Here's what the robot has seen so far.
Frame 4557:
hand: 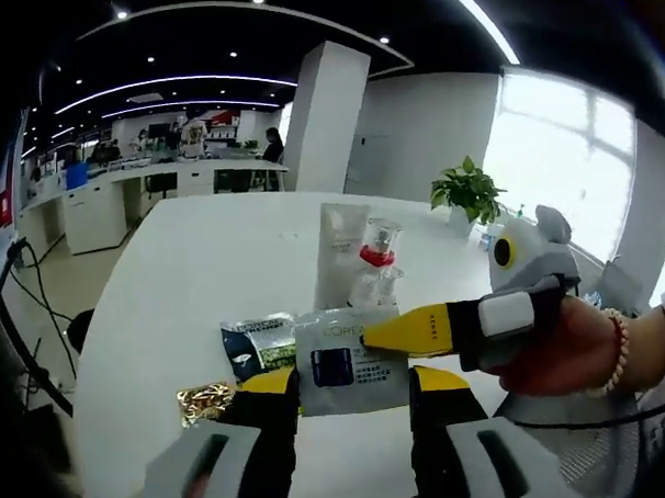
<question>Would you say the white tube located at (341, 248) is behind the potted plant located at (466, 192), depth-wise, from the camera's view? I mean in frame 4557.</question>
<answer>nope</answer>
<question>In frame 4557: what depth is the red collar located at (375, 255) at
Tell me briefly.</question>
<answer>The red collar located at (375, 255) sits about 27.3 centimeters away.</answer>
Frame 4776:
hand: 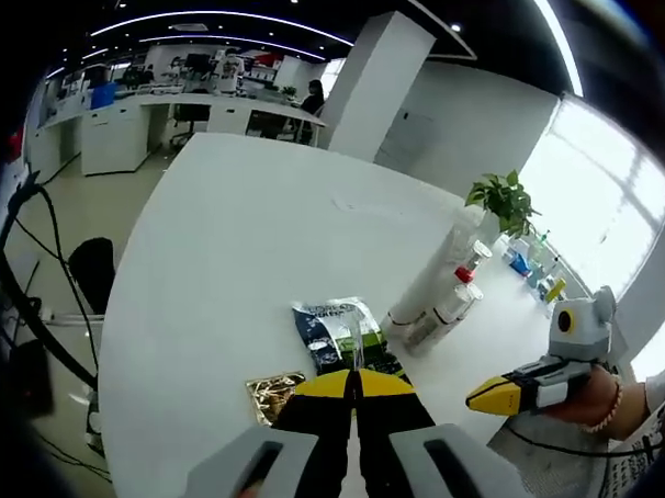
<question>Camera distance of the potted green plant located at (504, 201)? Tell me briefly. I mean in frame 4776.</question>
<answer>85.3 centimeters.</answer>
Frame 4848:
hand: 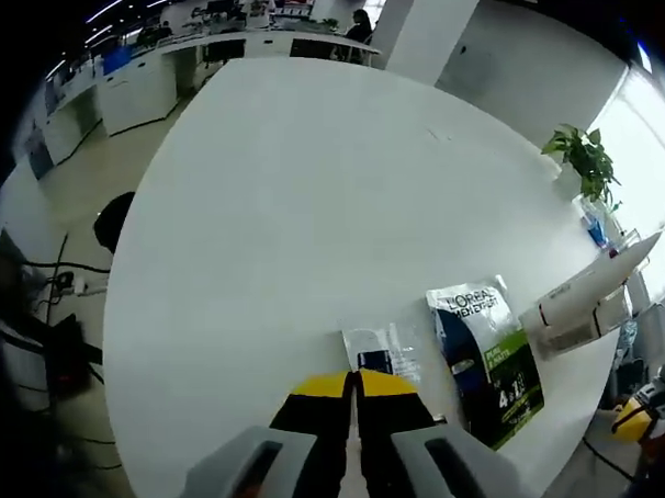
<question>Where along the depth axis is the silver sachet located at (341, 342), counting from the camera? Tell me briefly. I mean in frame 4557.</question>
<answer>That's 12.3 centimeters.</answer>
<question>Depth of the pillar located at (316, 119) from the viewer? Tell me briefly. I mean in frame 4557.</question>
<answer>Close to 241.4 centimeters.</answer>
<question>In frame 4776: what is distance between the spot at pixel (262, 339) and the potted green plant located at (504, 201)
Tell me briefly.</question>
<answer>It's about 112.2 centimeters.</answer>
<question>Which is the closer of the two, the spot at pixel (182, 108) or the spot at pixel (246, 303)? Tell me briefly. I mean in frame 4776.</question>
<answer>Going with the spot at pixel (246, 303).</answer>
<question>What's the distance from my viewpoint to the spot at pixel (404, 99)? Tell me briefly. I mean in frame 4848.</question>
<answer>It's 47.5 centimeters away.</answer>
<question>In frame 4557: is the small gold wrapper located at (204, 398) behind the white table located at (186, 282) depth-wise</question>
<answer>nope</answer>
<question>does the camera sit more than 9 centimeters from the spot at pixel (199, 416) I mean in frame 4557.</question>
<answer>yep</answer>
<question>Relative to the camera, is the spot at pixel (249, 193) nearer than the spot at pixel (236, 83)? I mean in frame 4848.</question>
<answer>yep</answer>
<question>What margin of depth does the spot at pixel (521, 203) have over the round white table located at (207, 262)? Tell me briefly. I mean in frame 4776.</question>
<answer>It's 52.7 centimeters farther away.</answer>
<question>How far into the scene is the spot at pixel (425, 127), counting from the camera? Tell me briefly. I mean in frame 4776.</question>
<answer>That's 271.3 centimeters.</answer>
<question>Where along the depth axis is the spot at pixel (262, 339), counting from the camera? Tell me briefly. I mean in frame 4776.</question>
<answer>About 24.1 centimeters.</answer>
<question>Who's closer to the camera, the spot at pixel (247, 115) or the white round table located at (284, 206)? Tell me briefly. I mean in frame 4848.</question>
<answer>The white round table located at (284, 206) is closer to the camera.</answer>
